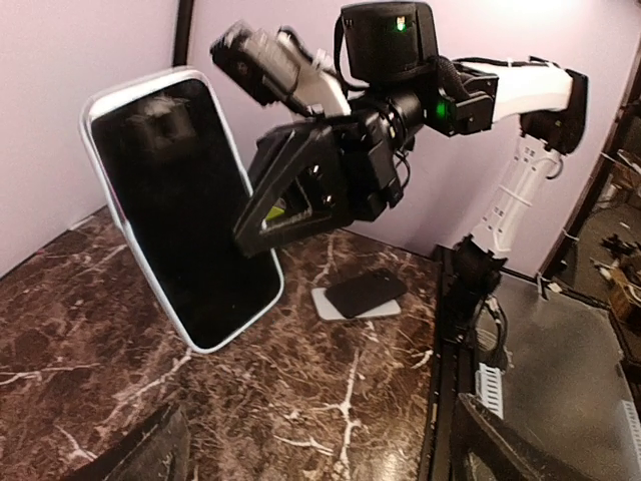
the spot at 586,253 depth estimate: 112.7 inches
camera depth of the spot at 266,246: 7.6 inches
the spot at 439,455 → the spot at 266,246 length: 14.4 inches
